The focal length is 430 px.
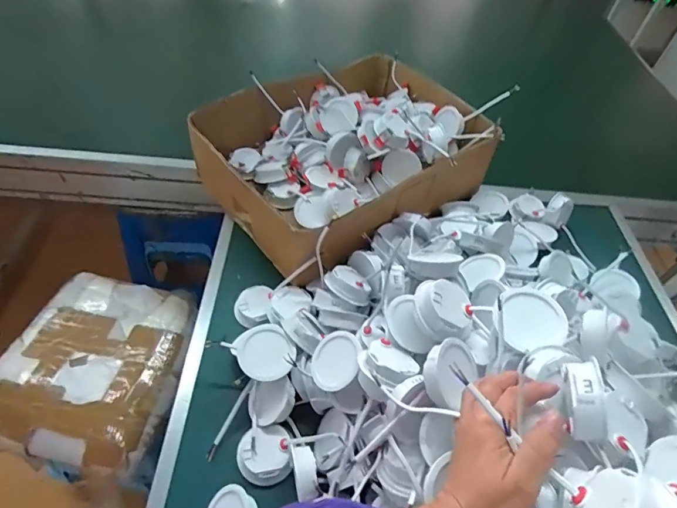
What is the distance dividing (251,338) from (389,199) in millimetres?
292

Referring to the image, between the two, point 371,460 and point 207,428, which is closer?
point 371,460

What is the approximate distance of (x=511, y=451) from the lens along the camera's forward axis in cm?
31.4

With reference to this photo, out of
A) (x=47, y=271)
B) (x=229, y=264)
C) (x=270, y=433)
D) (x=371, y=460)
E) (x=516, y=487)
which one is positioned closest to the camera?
(x=516, y=487)

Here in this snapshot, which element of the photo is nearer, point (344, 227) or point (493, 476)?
point (493, 476)

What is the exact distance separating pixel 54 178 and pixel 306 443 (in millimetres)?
774

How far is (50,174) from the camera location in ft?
2.909

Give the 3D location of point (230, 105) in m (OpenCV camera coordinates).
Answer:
(-0.197, -0.271, 0.787)

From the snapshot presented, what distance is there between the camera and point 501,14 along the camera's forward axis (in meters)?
1.723

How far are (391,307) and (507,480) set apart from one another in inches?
9.62

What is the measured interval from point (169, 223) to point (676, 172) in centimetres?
135.3

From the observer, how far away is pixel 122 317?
877 millimetres

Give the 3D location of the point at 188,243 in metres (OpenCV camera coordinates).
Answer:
(-0.397, -0.027, 1.134)

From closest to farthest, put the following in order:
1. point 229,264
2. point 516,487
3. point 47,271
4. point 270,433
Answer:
point 516,487, point 270,433, point 229,264, point 47,271

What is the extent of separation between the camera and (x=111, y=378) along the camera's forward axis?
79.1cm

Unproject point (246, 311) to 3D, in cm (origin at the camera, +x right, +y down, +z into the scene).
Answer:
(-14.1, 8.7, 65.4)

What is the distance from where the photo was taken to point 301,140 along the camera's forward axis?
83.5cm

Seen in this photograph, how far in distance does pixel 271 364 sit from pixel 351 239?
0.754 feet

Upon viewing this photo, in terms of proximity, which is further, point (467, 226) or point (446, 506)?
point (467, 226)

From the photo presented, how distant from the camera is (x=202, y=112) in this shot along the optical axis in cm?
78.4

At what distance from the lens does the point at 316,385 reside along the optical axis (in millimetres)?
536

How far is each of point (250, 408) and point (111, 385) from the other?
0.369 metres

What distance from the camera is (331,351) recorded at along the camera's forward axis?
21.07 inches
